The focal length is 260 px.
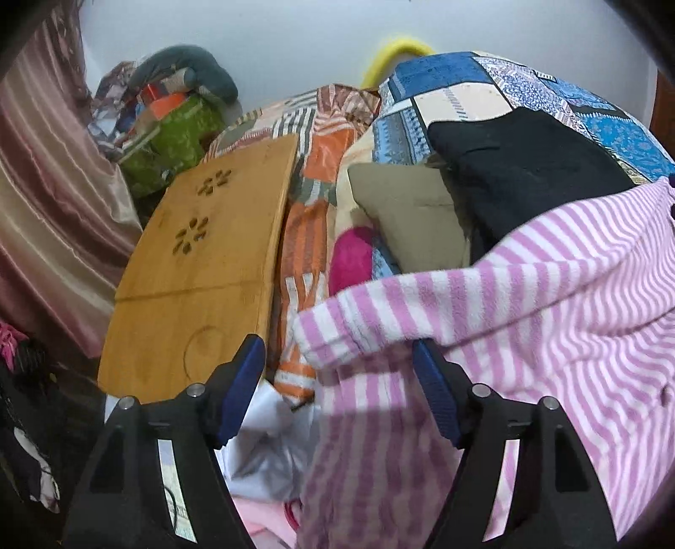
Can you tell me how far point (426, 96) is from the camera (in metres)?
0.36

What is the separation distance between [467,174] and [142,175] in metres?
1.38

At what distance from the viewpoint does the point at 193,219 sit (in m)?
0.38

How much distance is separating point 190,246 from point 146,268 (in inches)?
4.14

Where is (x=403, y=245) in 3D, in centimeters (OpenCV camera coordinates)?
(4.7, -1.9, 18.2)

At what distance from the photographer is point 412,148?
320mm

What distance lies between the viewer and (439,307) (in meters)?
0.10

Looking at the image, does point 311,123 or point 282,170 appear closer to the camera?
point 282,170

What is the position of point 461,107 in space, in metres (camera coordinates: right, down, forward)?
(0.191, -0.257, 0.309)

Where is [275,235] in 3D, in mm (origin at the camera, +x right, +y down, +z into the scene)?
(-78, -46, 313)

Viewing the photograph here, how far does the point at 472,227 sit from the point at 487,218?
3.0 cm

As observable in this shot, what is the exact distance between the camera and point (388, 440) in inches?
4.26

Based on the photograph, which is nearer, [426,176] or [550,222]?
[550,222]

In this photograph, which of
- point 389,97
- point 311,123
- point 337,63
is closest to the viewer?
point 389,97

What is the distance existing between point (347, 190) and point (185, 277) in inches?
9.63

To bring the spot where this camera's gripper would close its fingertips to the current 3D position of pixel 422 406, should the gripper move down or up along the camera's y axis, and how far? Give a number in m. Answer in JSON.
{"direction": "down", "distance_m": 0.031}

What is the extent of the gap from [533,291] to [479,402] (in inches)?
2.57

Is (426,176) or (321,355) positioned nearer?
(321,355)

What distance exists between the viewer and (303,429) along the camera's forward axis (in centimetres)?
20.9

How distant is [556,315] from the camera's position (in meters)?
0.10

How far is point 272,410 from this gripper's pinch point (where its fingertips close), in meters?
0.09

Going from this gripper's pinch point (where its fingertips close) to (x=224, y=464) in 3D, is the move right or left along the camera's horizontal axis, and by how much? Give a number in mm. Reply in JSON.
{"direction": "left", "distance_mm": 86}

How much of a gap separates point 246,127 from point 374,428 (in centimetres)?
76.9

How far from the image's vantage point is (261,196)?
36.2 cm

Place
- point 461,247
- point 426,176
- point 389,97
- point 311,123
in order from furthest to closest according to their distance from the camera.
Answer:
point 311,123 → point 389,97 → point 426,176 → point 461,247

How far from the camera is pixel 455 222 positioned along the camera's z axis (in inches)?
7.39

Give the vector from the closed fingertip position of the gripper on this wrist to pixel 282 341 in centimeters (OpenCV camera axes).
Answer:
(-6.3, 4.4, 15.5)
